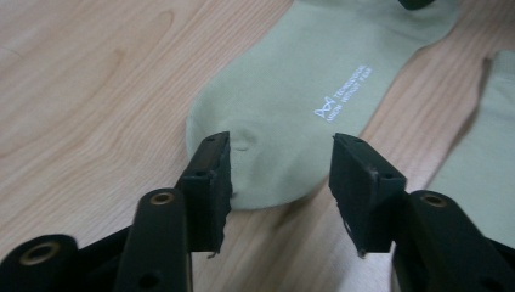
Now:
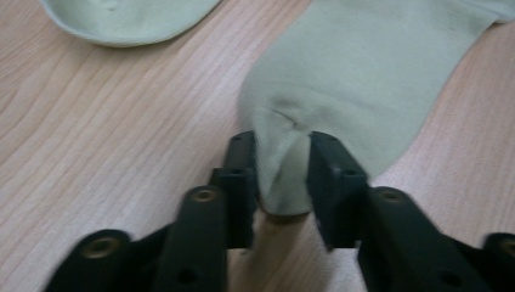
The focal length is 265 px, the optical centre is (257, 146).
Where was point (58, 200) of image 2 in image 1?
out of view
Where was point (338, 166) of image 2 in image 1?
on the gripper
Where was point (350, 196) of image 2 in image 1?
on the gripper
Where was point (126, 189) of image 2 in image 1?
out of view
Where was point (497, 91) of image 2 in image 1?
out of view
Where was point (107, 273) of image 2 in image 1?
on the gripper
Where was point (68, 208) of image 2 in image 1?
out of view
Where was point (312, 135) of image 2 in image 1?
on the gripper
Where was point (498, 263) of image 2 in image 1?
on the gripper
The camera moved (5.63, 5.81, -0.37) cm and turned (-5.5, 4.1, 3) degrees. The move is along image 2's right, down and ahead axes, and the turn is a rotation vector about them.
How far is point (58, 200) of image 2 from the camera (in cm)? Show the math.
Same point in image 1: out of view, so can't triangulate
Estimated depth ≈ 10.7 cm
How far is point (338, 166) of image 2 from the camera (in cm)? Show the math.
Same point in image 1: it moves with the camera, so can't triangulate
Estimated depth ≈ 7.3 cm
